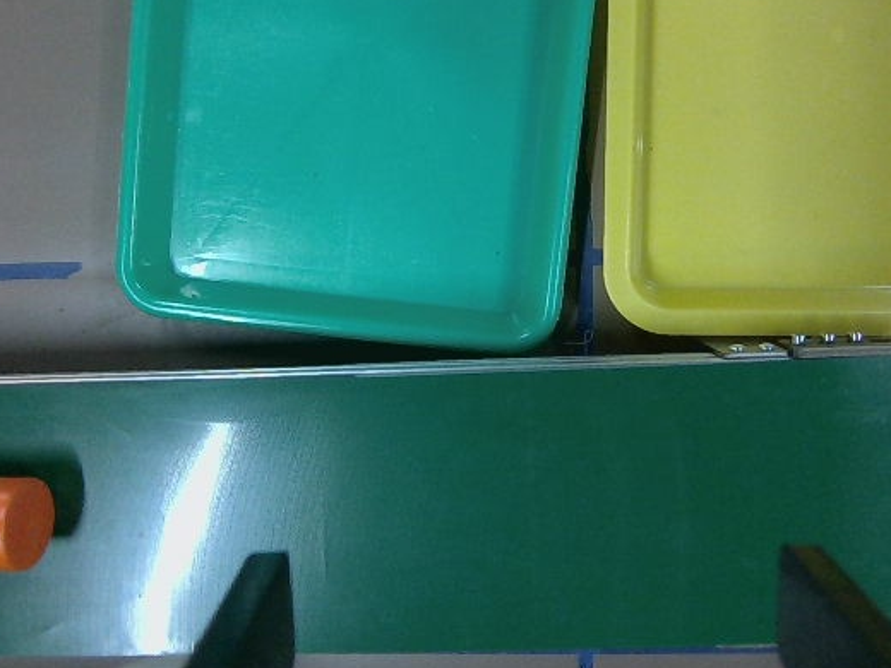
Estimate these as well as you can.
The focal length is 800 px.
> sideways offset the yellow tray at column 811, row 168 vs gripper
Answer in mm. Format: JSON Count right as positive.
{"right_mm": 182}
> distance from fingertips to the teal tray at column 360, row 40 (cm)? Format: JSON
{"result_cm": 36.3}
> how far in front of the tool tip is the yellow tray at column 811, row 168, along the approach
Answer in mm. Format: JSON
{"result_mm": 306}
